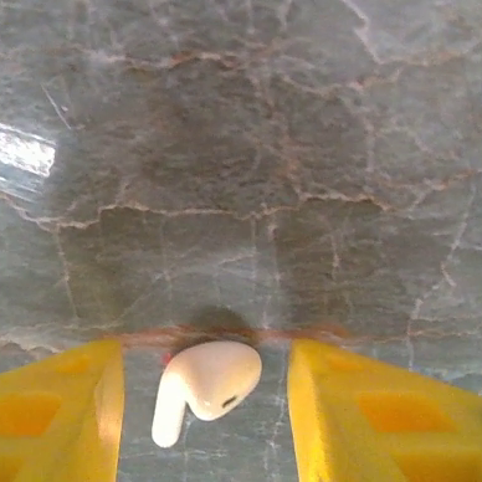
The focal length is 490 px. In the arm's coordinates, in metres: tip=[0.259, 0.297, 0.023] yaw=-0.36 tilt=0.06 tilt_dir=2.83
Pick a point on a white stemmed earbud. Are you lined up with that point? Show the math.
White stemmed earbud: at (213, 375)
Going straight down, the gripper lands at: (207, 359)
Error right in the image ≈ 0.001 m
Error up in the image ≈ -0.004 m
Image right, in the arm's axes = (cos(yaw), sin(yaw)) = (cos(-0.36), sin(-0.36)) = (0.936, -0.352)
Image up, in the arm's axes = (-sin(yaw), cos(yaw)) = (0.352, 0.936)
Move = error right · image right + error up · image up = 0.001 · (0.936, -0.352) + (-0.004) · (0.352, 0.936) = (0.000, -0.004) m
New position = tip + move = (0.259, 0.297) + (0.000, -0.004) = (0.259, 0.293) m
Distance to move = √(0.000² + (-0.004)²) = 0.004 m
Lined up (within 0.02 m)? 0.004 < 0.02, so yes
